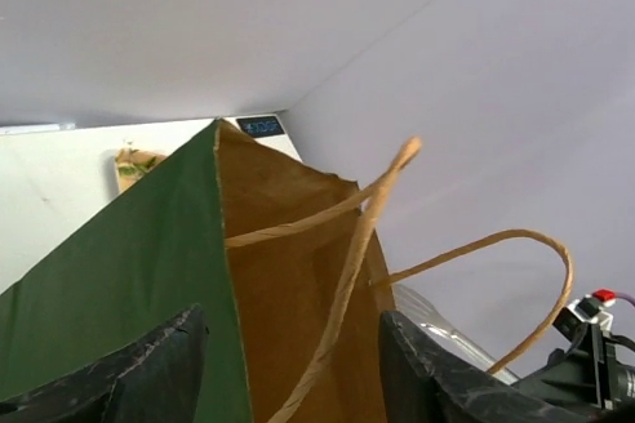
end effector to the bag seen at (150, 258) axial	0.066 m
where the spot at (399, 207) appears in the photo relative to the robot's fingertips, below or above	above
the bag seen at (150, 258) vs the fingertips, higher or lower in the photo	higher
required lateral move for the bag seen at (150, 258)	left
